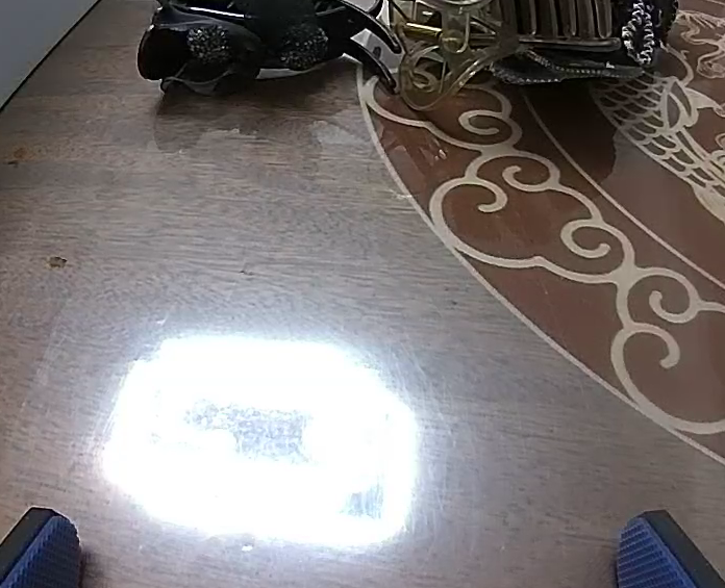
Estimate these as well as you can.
How far away from the viewer does the point at <581, 214> sit? Reply in plain English.

Along the camera's viewing axis, the point at <581, 214> is 173 millimeters out.

Estimate how far from the lens the point at <348, 264> is. Reply in plain English.

From where the picture was taken, the point at <348, 264> is about 159 millimeters away.

Could you check if the point at <26, 272> is closer to the camera than 110 millimeters? Reply YES or NO.

NO.

Let me check the distance from the point at <590, 84> to the point at <348, 264>. Reply in plain English.

As the crow flies, the point at <590, 84> to the point at <348, 264> is 126 millimeters.

Need to know the nearer one: the point at <528, 318> or the point at <26, 458>. Reply in plain English.

Comparing how far the point at <528, 318> and the point at <26, 458> are from the camera, the nearer is the point at <26, 458>.

In three-dimensional space, how far apart are the point at <26, 272> and the point at <666, 373>? Reply in plain English.

The direct distance between the point at <26, 272> and the point at <666, 373> works out to 165 millimeters.

is the point at <666, 373> nearer to camera compared to the point at <590, 84>
Reply YES or NO.

YES.

